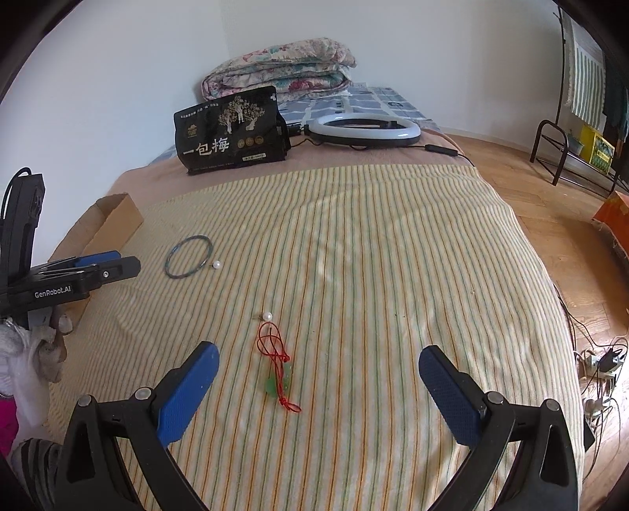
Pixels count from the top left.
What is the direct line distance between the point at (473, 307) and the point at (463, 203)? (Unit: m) approx 0.159 m
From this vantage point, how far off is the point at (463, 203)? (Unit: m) Its depth is about 0.273 m.
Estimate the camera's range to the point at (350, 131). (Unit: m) Approximately 0.398 m.
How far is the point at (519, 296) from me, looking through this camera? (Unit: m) About 0.185 m from the camera.
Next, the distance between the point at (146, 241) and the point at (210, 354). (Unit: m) Approximately 0.329 m.
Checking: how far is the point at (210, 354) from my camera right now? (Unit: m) Depth: 0.095 m.
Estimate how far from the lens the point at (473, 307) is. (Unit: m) The camera is 0.190 m from the point at (473, 307).
